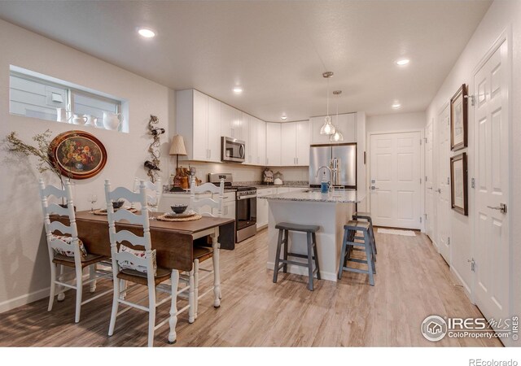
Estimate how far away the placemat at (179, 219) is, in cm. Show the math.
Edges: (155, 218), (202, 216)
True size ≈ 39.0 cm
Apparent size = √((202 − 155)² + (218 − 216)²) = 47 px
Focal length ≈ 270 px
Depth = focal length × true size / apparent size = 270 × 39.0 / 47 = 224.0 cm
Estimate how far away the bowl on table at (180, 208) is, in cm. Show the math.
Edges: (170, 207), (187, 208)
True size ≈ 14.4 cm
Apparent size = √((187 − 170)² + (208 − 207)²) = 17 px
Depth = focal length × true size / apparent size = 270 × 14.4 / 17 = 228.7 cm
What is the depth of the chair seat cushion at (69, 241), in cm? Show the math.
Edges: (53, 247), (86, 250)
True size ≈ 27.6 cm
Apparent size = √((86 − 53)² + (250 − 247)²) = 33 px
Depth = focal length × true size / apparent size = 270 × 27.6 / 33 = 225.8 cm
